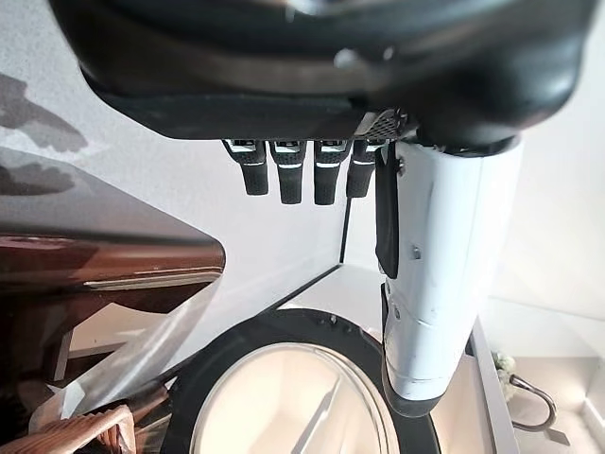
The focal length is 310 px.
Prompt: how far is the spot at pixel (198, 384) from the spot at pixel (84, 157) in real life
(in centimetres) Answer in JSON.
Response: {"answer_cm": 43.1}

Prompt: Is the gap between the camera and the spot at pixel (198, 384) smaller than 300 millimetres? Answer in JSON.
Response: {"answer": false}

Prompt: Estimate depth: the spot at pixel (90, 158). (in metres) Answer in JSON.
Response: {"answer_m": 0.528}

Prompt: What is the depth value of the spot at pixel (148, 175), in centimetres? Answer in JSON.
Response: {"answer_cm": 63.0}

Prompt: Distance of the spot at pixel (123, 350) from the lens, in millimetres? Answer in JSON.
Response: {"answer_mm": 646}

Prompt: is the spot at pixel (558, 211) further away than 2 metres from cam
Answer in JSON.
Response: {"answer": false}

